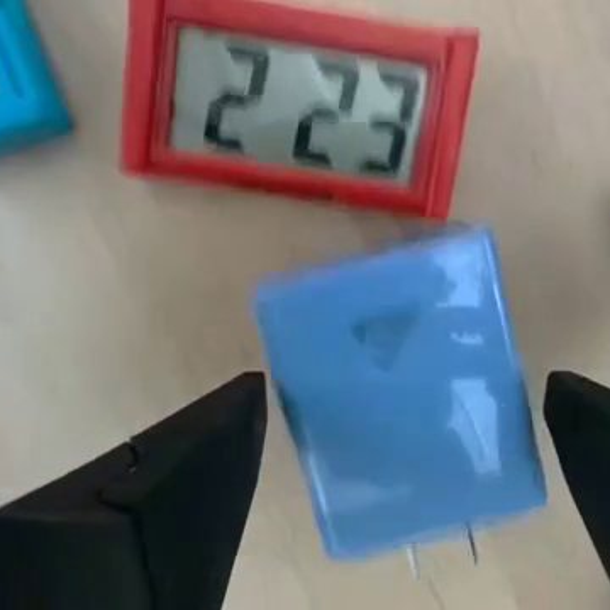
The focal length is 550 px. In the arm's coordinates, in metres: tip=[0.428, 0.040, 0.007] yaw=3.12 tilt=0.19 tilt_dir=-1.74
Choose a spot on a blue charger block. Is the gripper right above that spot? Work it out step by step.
Blue charger block: pixel (387, 331)
Where the gripper would land: (417, 394)
Offset right in the picture ≈ -0.006 m
Offset up in the picture ≈ 0.015 m
Picture right, in the arm's axes = (cos(yaw), sin(yaw)) = (cos(3.12), sin(3.12)) = (-1.000, 0.022)
Picture up, in the arm's axes = (-sin(yaw), cos(yaw)) = (-0.022, -1.000)
Move = offset right * picture right + offset up * picture up = -0.006 * (-1.000, 0.022) + 0.015 * (-0.022, -1.000) = (0.006, -0.015) m
Target = tip + move = (0.428, 0.040) + (0.006, -0.015) = (0.434, 0.025) m
Length of the move = sqrt(0.006^2 + (-0.015)^2) = 0.016 m
Lined up (within 0.02 m)? 0.016 < 0.02, so yes
